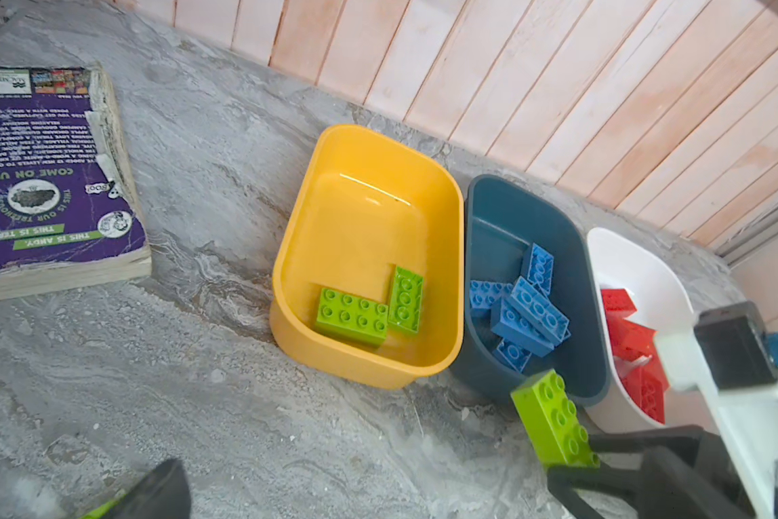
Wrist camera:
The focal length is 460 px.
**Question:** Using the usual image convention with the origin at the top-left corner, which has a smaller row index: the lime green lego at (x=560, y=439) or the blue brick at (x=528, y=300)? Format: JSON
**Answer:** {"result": "the blue brick"}

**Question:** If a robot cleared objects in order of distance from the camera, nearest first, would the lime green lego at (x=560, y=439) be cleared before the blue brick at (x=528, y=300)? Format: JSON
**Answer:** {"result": "yes"}

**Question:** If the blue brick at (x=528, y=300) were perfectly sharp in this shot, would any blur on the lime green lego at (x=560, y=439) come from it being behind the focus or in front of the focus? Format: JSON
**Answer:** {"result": "in front of the focus"}

